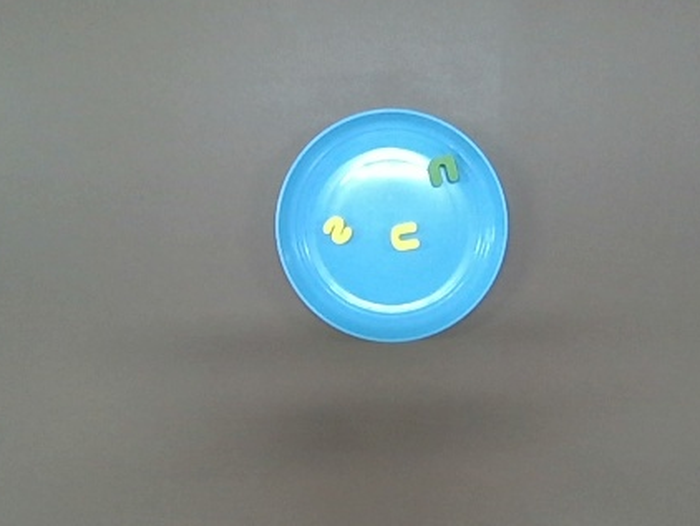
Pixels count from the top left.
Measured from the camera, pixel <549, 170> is 56.1cm away.
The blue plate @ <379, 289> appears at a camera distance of 57.2cm.
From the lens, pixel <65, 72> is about 57.8cm away.
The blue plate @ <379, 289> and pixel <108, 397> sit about 27.5cm from each other.
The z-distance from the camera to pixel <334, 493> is 60.3cm.
